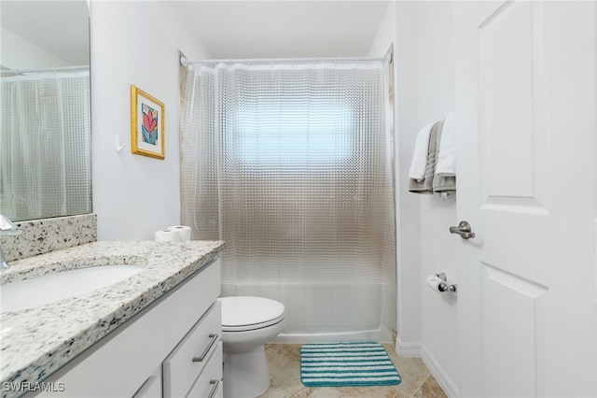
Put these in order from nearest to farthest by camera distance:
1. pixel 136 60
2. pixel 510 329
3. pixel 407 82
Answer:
pixel 510 329 < pixel 136 60 < pixel 407 82

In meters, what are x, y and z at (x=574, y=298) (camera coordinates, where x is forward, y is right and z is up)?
(0.57, 0.63, -0.23)

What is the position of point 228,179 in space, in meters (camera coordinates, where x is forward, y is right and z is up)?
(1.75, -0.49, 0.13)

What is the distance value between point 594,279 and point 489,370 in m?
0.50

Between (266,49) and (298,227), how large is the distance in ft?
5.15

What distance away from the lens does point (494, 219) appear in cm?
79

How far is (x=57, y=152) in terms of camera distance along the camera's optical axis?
36.8 inches

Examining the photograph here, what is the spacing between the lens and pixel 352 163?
1.72 m

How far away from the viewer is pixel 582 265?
0.55m

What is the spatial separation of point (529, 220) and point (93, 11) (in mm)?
1775

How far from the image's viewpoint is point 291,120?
1.73 m

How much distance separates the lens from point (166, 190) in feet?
5.25

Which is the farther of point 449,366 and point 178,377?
point 449,366

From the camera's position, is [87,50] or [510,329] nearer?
[510,329]

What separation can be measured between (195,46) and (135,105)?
3.34ft

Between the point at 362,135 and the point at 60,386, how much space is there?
1.71 meters

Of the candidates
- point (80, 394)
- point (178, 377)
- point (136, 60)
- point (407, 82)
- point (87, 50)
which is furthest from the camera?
point (407, 82)

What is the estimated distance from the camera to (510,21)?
716 millimetres

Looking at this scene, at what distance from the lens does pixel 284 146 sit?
1730 millimetres

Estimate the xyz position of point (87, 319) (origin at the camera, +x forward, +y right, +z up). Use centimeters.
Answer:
(38, -32, -18)

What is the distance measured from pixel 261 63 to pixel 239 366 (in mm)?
1903

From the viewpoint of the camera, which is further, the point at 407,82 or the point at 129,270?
the point at 407,82

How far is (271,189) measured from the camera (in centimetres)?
173
